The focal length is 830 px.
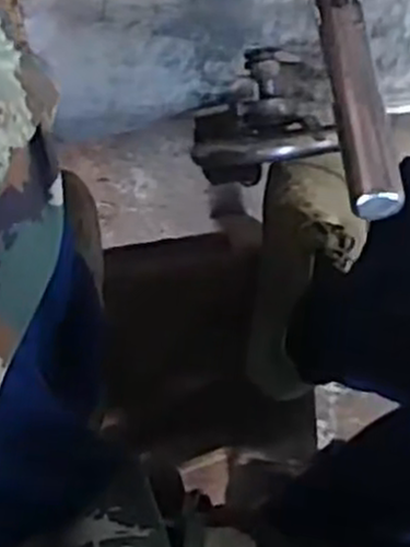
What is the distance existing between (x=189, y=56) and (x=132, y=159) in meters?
0.715

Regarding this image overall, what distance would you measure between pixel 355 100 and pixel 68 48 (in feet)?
0.851

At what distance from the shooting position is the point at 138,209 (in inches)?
49.67

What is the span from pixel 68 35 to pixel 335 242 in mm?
306

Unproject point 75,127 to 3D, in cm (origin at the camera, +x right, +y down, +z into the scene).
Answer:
(-9.8, -11.1, 62.5)

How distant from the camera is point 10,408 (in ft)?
1.199

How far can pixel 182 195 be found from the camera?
1.257m

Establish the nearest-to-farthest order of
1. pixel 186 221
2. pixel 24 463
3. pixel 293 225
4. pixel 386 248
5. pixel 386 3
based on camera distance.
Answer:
1. pixel 24 463
2. pixel 386 3
3. pixel 386 248
4. pixel 293 225
5. pixel 186 221

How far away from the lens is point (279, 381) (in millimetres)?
778

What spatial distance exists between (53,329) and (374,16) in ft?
0.914

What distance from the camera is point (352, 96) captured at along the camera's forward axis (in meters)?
0.322

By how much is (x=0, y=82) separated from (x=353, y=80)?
5.37 inches

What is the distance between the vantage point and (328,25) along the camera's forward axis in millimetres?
341

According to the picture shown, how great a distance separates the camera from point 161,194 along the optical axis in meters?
1.258

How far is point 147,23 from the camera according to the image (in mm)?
506

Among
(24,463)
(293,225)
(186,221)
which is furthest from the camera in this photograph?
(186,221)

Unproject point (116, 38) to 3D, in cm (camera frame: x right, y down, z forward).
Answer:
(-5.6, -14.9, 52.2)

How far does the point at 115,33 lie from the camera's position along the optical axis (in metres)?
0.516

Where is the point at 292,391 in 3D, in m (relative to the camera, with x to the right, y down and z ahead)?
(0.080, 0.108, 0.777)

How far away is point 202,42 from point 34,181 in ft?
0.823

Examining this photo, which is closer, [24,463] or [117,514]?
[117,514]

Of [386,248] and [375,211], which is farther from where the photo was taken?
[386,248]

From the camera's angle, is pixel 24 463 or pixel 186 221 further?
pixel 186 221
